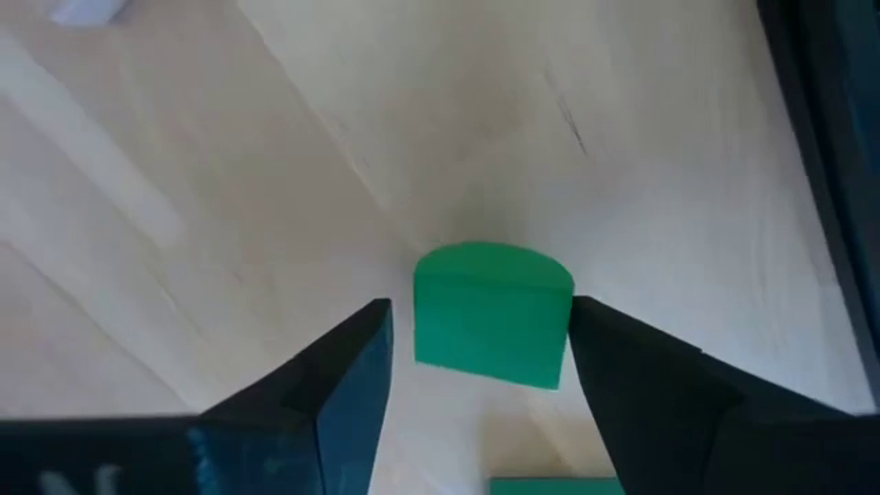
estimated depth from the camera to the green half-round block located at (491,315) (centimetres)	10.8
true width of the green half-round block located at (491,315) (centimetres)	3.7
